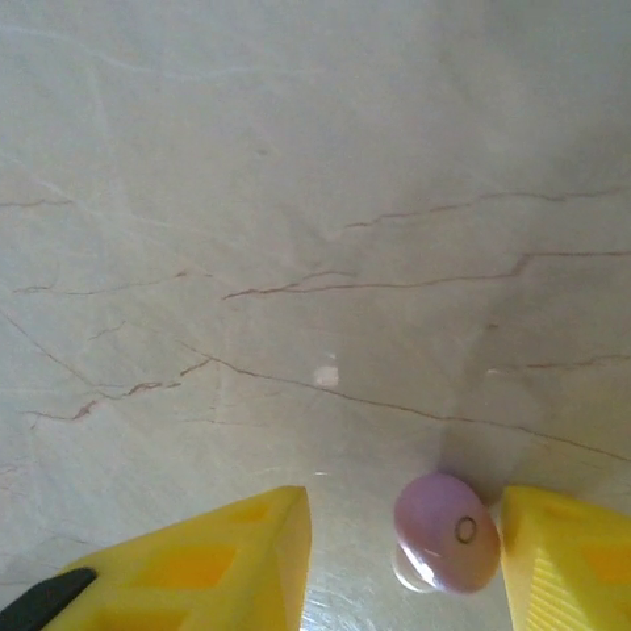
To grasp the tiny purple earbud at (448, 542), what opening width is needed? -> 0.018 metres.
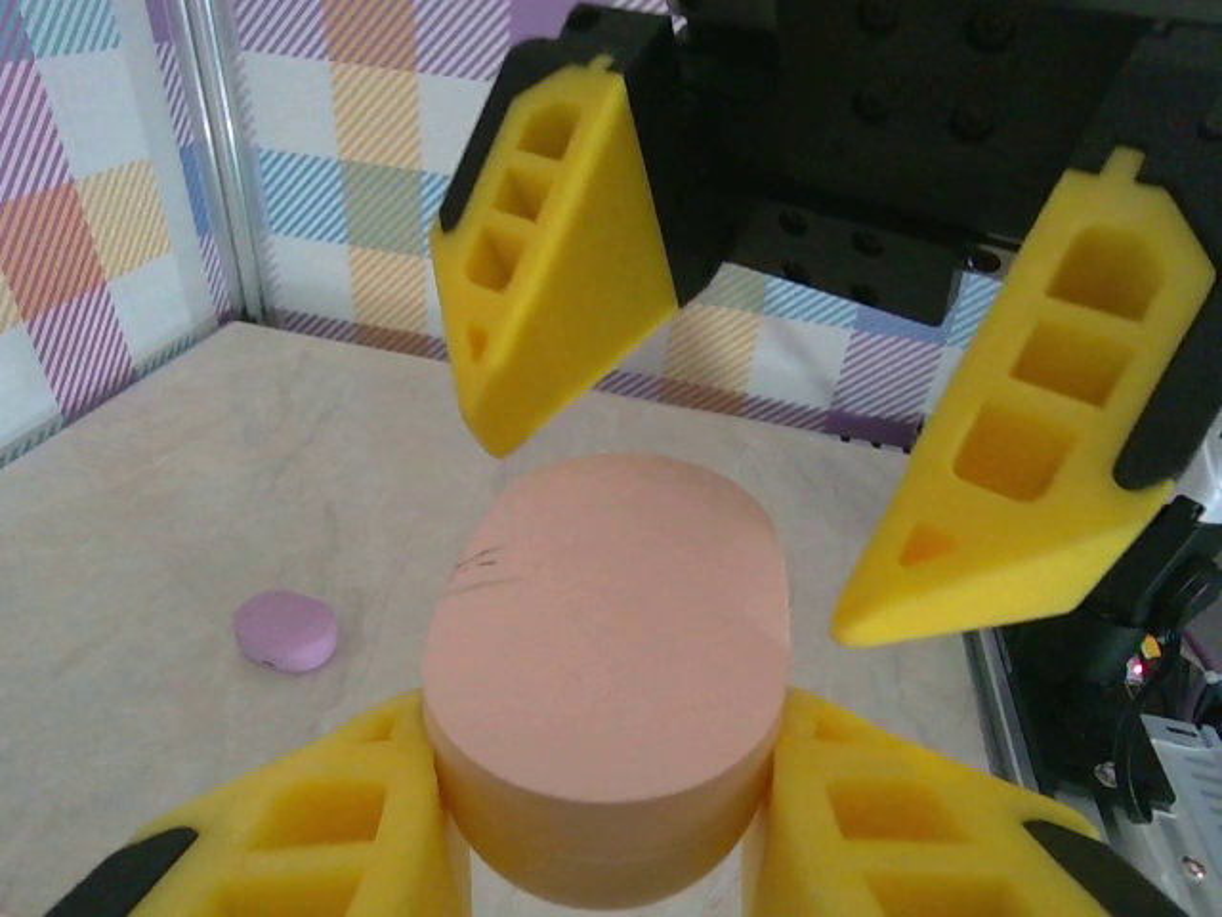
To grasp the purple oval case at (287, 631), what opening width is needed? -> 0.042 metres.
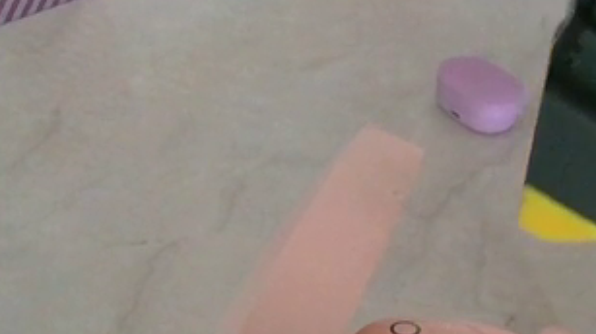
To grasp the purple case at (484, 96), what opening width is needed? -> 0.058 metres.
